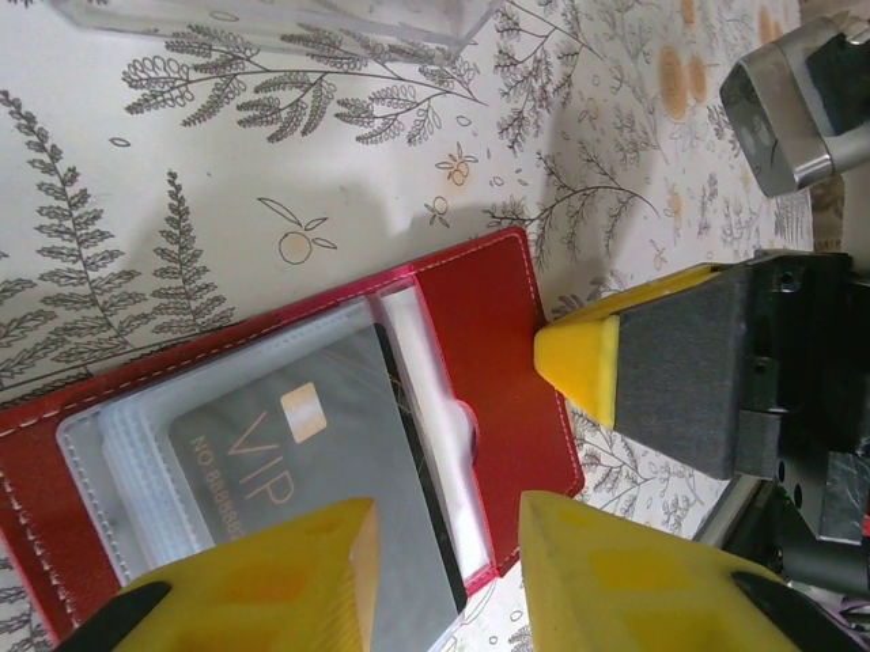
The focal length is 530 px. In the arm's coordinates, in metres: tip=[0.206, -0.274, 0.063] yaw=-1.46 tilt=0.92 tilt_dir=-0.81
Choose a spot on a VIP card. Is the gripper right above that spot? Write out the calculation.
VIP card: pixel (306, 455)
Spot straight below the gripper: (323, 484)
Error right in the picture ≈ -0.004 m
Error up in the picture ≈ 0.007 m
Picture right, in the arm's axes = (cos(yaw), sin(yaw)) = (cos(-1.46), sin(-1.46)) = (0.111, -0.994)
Picture up, in the arm's axes = (-sin(yaw), cos(yaw)) = (0.994, 0.111)
Move = error right · picture right + error up · picture up = -0.004 · (0.111, -0.994) + 0.007 · (0.994, 0.111) = (0.007, 0.005) m
Target = tip + move = (0.206, -0.274) + (0.007, 0.005) = (0.213, -0.269) m
Length of the move = √(0.007² + 0.005²) = 0.009 m
Lined up (within 0.02 m)? 0.009 < 0.02, so yes
